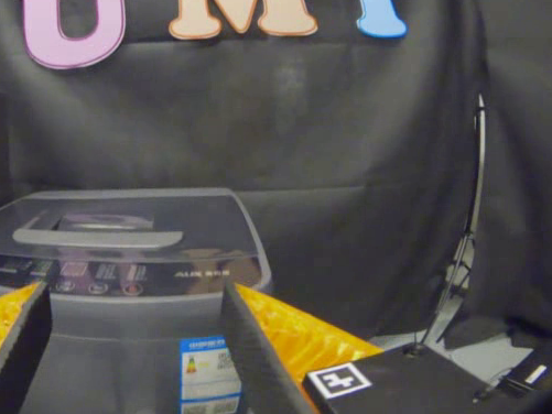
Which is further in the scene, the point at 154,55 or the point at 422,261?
the point at 422,261

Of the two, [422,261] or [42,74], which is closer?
[42,74]

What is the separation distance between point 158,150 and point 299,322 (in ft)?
2.109

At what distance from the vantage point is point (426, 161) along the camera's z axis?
32.80 inches

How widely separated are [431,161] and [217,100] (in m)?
0.544

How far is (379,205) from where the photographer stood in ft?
2.738

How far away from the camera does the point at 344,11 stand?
27.48 inches

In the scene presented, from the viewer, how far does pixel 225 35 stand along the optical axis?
2.165 feet

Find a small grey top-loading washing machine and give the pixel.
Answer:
(106,312)

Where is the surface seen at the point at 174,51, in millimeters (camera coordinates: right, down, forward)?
(-190, -362, 647)

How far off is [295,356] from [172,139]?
660 millimetres

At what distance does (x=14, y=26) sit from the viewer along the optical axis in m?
0.558

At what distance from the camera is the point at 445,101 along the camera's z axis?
808 millimetres

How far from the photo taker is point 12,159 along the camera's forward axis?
0.646 metres

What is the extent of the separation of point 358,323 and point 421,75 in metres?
0.715

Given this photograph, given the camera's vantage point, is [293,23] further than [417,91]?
No

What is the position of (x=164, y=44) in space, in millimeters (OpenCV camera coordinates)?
(-209, -379, 639)

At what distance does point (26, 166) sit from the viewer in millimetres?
654
